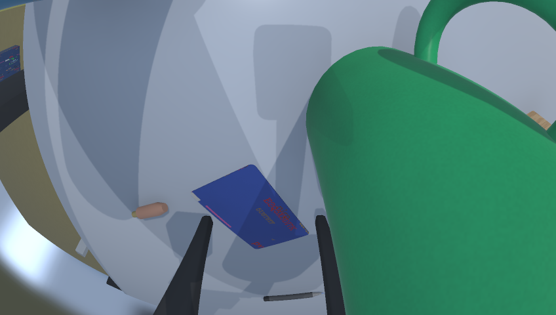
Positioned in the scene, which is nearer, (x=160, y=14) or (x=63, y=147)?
(x=160, y=14)

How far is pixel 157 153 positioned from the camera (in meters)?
0.114

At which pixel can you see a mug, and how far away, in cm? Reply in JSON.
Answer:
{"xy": [434, 182], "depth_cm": 2.6}

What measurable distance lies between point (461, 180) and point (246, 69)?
8.9 cm

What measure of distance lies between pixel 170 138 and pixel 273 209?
0.273ft

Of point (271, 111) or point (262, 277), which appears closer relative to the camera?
point (271, 111)

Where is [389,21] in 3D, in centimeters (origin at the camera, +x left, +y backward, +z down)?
(-5.2, -7.2, -6.3)

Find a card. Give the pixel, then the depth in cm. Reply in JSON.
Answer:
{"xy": [250, 208], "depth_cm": 14.2}

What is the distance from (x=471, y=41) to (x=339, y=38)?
88 millimetres

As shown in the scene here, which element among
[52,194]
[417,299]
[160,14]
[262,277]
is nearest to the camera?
[417,299]

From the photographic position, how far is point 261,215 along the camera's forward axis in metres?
0.147

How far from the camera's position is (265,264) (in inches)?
7.89

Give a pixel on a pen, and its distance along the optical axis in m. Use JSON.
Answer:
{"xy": [291, 296], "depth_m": 0.267}

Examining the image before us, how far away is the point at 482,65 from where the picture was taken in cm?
7.7

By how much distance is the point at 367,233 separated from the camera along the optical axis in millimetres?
36

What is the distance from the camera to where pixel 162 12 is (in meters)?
0.068

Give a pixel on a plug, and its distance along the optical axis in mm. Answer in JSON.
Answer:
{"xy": [150, 210], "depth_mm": 134}

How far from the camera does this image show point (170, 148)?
11.2 cm

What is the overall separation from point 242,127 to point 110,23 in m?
0.095

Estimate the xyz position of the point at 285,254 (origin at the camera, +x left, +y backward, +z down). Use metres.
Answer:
(-0.007, -0.188, 0.095)

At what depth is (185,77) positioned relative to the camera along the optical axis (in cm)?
8.8
